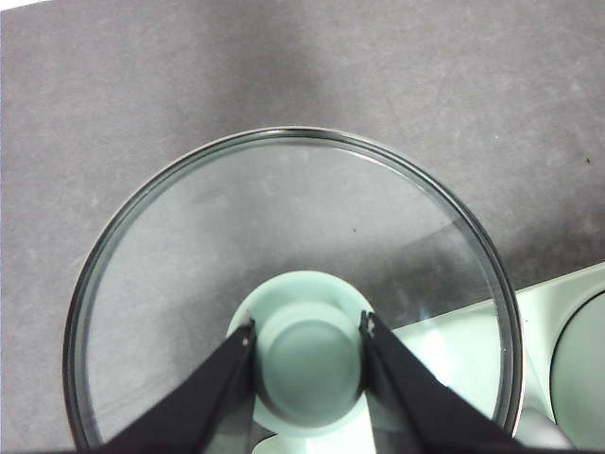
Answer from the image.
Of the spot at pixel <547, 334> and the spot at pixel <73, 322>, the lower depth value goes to the spot at pixel <73, 322>.
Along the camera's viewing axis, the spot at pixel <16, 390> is 34 cm out.
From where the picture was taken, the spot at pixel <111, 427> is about 33 cm away.
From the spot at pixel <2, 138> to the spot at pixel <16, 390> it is 21 cm.
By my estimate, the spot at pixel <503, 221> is 38 cm from the camera.
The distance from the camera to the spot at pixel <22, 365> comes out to 34 cm.
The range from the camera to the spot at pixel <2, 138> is 38 cm.
